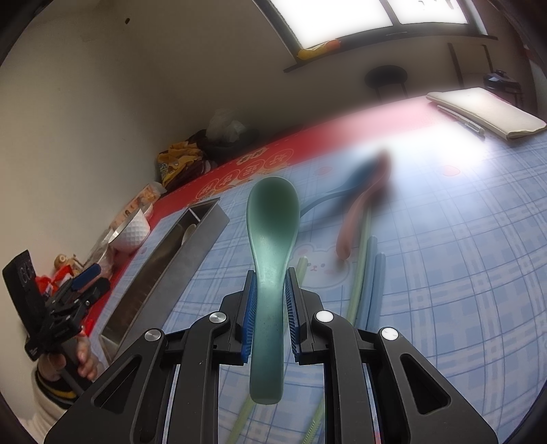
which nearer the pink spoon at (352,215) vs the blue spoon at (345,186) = the pink spoon
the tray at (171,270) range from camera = 23.9 centimeters
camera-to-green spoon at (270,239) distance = 13.3 centimeters
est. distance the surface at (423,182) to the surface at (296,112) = 110.1 centimeters
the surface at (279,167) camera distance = 39.9 centimeters
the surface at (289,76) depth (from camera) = 95.4 centimeters
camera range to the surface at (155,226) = 55.3 centimeters
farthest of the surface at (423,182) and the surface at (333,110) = the surface at (333,110)
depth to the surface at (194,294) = 23.8 centimeters
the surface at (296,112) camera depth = 109.3 centimeters
